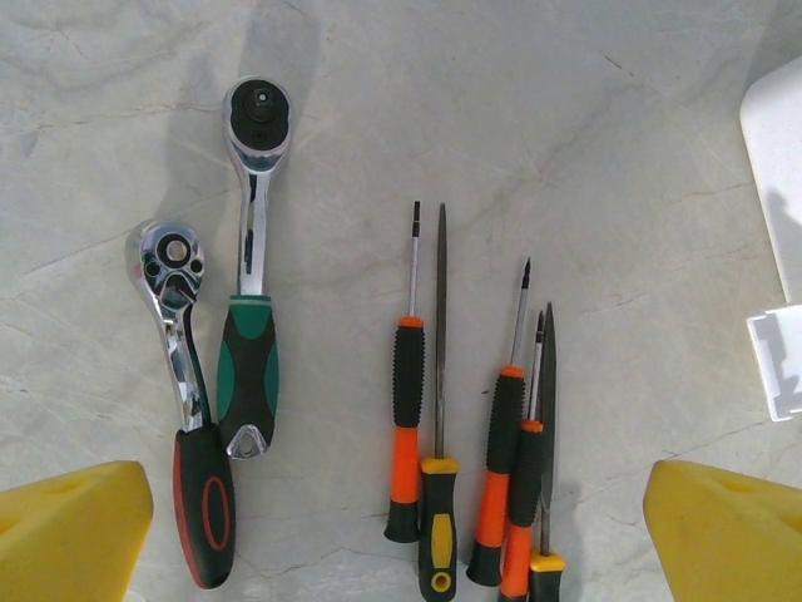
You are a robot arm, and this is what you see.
- Straight-line distance from the fingertips of the gripper to the orange-and-black screwdriver at (508, 398): greater than 0.24 m? Write 1 for yes and 0 for no.
- 0
- Getting the green-handled driver to the orange-and-black screwdriver at (508, 398) means moving it which way on screen, right or left?
- Right.
- In reach or out of reach: with a 0.3 m straight-line reach from the fingertips, is the red-and-black handle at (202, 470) within reach? Write 1 for yes and 0 for no.
- 1
- Given the green-handled driver, is the orange-and-black screwdriver at (508, 398) down or up from it in the picture?
- Down.
- Does shifting the gripper rightward move it toward the yellow-and-black screwdriver at (439, 533)? Write 1 for yes and 0 for no.
- 1
- Up or down in the image: which way must the green-handled driver move to reach the yellow-and-black screwdriver at (439, 533)?
- Down.
